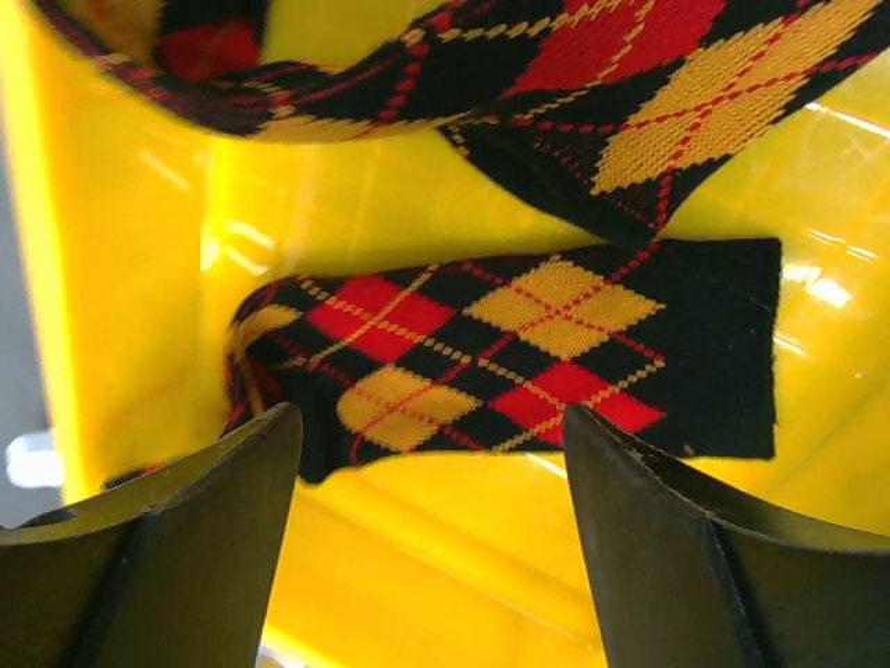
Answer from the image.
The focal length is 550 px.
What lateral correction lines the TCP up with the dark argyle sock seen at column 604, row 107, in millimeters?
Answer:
35 millimeters right to line up with the dark argyle sock seen at column 604, row 107.
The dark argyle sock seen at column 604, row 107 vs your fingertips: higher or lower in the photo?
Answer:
The dark argyle sock seen at column 604, row 107 is higher in the photo.
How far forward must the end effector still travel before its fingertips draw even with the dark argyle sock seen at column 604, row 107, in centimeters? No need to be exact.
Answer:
It's 2 centimeters.
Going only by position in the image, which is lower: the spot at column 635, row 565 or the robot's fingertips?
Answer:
In the image, the spot at column 635, row 565 appears lower than the robot's fingertips.
